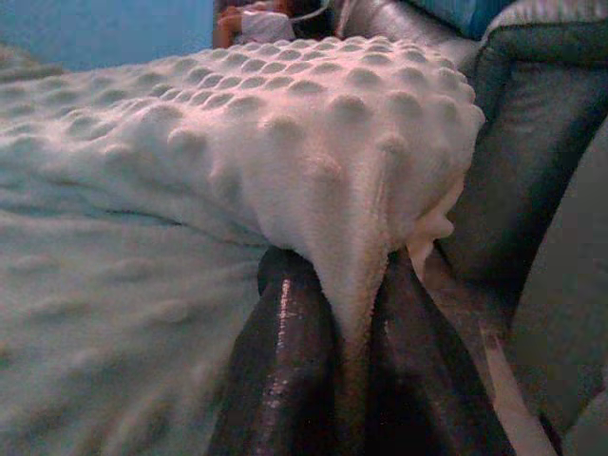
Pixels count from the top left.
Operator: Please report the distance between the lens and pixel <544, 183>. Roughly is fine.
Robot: about 54 centimetres
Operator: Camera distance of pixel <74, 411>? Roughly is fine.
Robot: about 7 centimetres
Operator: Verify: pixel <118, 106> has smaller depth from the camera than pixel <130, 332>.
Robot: nope
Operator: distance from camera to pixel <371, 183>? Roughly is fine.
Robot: about 8 centimetres
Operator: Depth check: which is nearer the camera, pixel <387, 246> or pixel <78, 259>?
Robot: pixel <387, 246>
